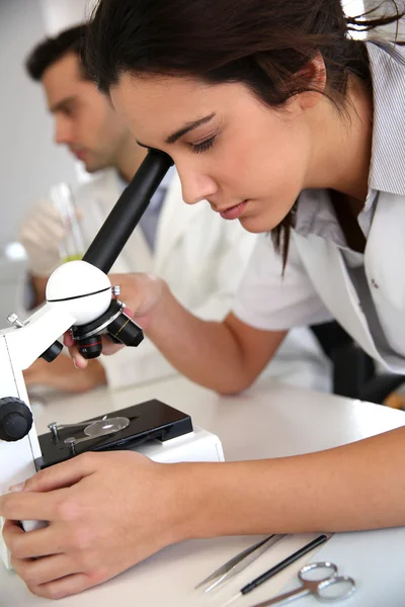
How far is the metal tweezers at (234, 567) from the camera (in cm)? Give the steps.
Edge pixels: (202, 590), (280, 534)
Physical span across the view ≈ 10.5 cm
Span in the image = √((280 − 202)² + (590 − 534)²) = 96 px
Focal length ≈ 610 px
Distance = focal length × physical span ÷ span in the image = 610 × 10.5 ÷ 96 = 66.7 cm
